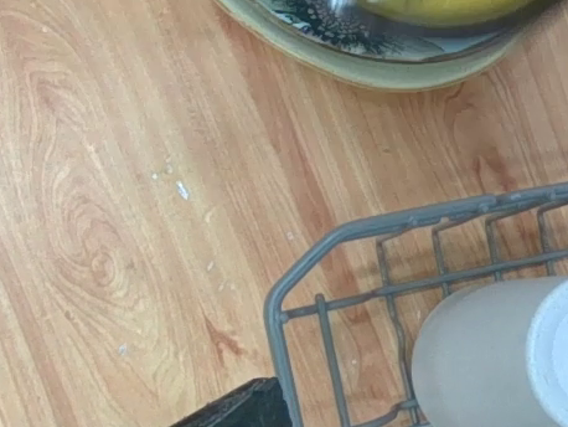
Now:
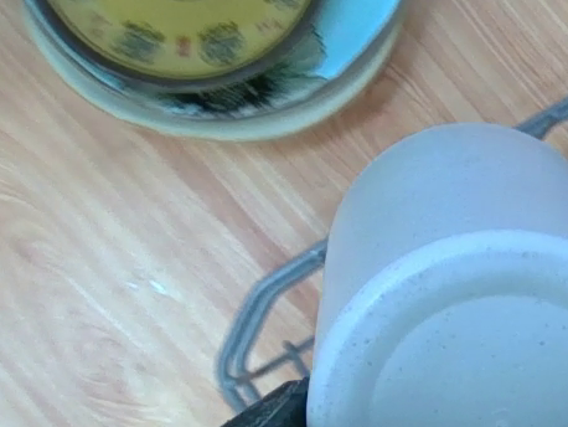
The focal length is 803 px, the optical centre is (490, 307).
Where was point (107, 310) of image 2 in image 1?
[116, 192]
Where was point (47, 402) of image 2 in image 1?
[10, 266]
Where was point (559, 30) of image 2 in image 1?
out of view
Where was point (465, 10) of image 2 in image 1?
out of view
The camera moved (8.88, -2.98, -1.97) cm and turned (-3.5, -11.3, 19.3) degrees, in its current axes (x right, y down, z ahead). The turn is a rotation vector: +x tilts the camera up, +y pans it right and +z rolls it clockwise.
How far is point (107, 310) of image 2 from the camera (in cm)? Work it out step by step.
Same point in image 1: (116, 192)
Lens distortion: small
Corrected for the turn = (116, 192) rotated by (3.5, 11.3, -19.3) degrees = (267, 249)
Parallax in x = 267 - 107 = 160 px
Pixels from centre = 267 - 490 = -223 px
Depth = (focal length * move right - pixels from centre * move ahead) / parallax = (803 * 8.88 - (-223) * (-1.97)) / 160 = (7130.64 - 439.31) / 160 = 6691.33 / 160 = 41.8 cm
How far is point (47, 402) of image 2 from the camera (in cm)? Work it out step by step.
Same point in image 1: (10, 266)
Lens distortion: too large to triangulate
Depth by eye ≈ 41.1 cm
